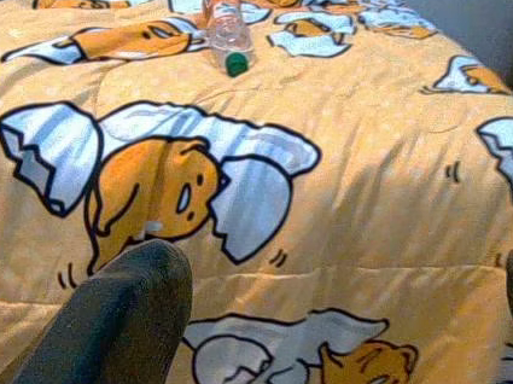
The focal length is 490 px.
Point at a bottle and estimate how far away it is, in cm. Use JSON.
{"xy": [228, 33], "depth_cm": 62.5}
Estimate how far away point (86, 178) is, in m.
0.46
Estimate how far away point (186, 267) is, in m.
0.10
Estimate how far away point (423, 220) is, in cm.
52.4
